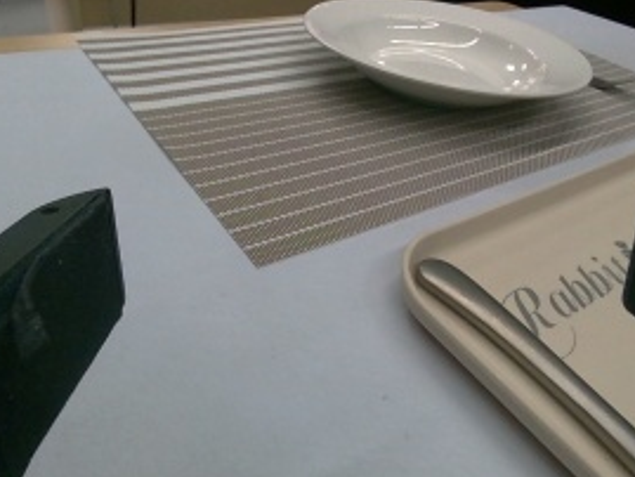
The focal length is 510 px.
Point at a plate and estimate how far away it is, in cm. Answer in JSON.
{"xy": [449, 46], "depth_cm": 44.7}
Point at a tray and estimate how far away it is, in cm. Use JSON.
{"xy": [572, 258], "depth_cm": 23.2}
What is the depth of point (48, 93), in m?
0.313
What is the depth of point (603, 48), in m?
0.548
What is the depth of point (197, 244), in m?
0.215
